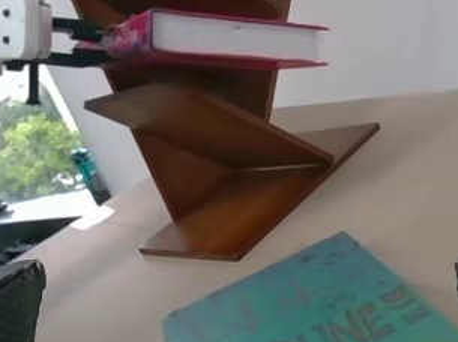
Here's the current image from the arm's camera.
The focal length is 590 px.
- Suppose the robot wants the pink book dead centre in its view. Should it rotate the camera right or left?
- Left.
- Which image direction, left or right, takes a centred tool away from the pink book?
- Right.
